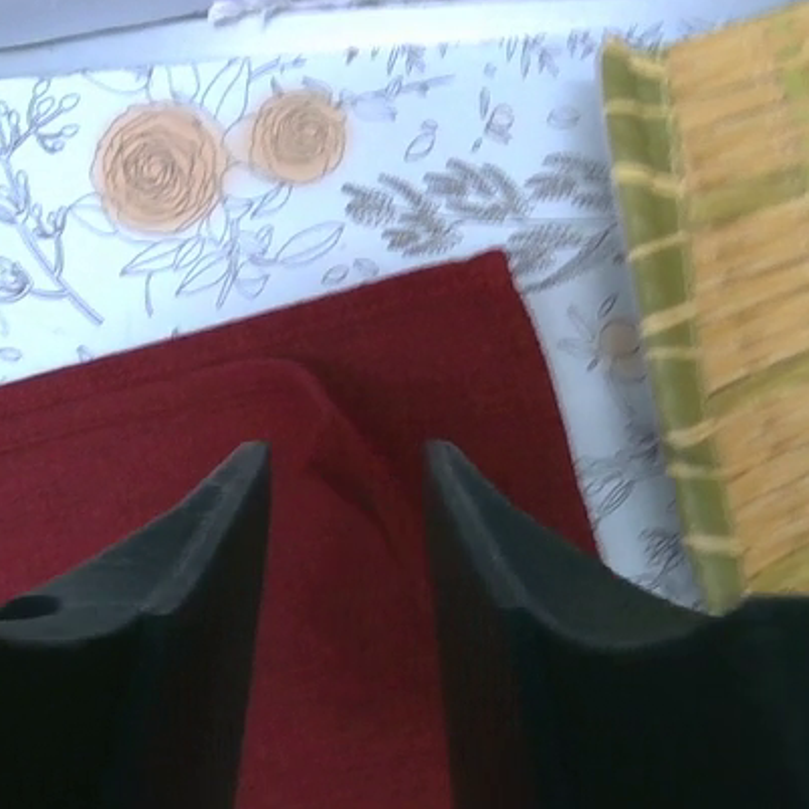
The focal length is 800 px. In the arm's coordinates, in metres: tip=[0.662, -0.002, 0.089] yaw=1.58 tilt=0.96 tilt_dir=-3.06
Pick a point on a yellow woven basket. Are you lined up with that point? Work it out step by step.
Yellow woven basket: at (807, 148)
Spot straight below the gripper: (374, 448)
Error right in the picture ≈ 0.105 m
Error up in the picture ≈ 0.071 m
Picture right, in the arm's axes = (cos(yaw), sin(yaw)) = (cos(1.58), sin(1.58)) = (-0.009, 1.000)
Picture up, in the arm's axes = (-sin(yaw), cos(yaw)) = (-1.000, -0.009)
Move = error right × picture right + error up × picture up = 0.105 × (-0.009, 1.000) + 0.071 × (-1.000, -0.009) = (-0.072, 0.104) m
New position = tip + move = (0.662, -0.002) + (-0.072, 0.104) = (0.590, 0.102) m
Length of the move = √((-0.072)² + 0.104²) = 0.126 m
Lined up (within 0.02 m)? 0.126 ≥ 0.02, so no
